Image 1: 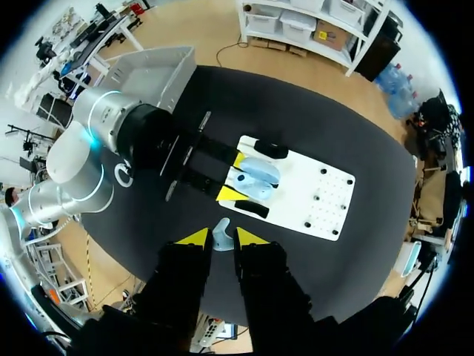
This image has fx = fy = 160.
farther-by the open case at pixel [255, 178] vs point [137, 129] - 5 cm
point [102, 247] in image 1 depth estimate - 37 cm
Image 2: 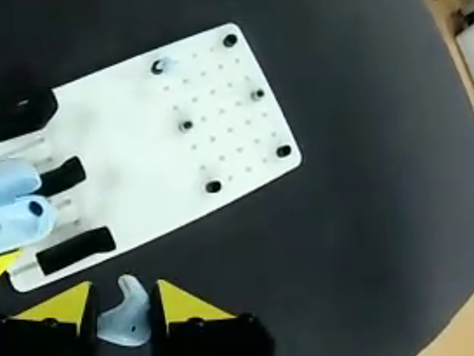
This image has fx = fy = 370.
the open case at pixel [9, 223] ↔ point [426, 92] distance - 51 cm
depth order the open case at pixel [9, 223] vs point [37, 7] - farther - Point [37, 7]
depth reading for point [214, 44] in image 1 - 129 cm
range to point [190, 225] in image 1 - 33 cm
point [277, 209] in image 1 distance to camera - 31 cm
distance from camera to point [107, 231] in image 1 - 37 cm
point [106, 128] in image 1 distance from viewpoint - 17 cm
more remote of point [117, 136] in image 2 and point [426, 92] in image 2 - Point [426, 92] in image 2
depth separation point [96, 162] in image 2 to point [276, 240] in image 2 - 6 cm
